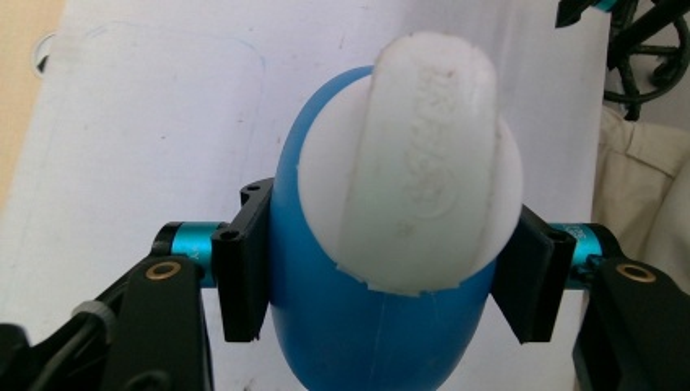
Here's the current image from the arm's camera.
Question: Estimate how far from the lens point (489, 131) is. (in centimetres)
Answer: Point (489, 131) lies at roughly 6.2 cm from the camera.

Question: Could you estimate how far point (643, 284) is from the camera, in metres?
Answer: Looking through the camera, point (643, 284) is about 0.066 m away.

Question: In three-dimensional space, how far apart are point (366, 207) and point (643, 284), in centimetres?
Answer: distance from point (366, 207) to point (643, 284) is roughly 5.4 cm

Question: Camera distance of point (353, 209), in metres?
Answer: Measured from the camera, point (353, 209) is 0.064 m away.

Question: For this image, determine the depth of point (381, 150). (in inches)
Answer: Relative to the camera, point (381, 150) sits at a depth of 2.4 in.

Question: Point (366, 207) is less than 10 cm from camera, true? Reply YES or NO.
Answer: YES

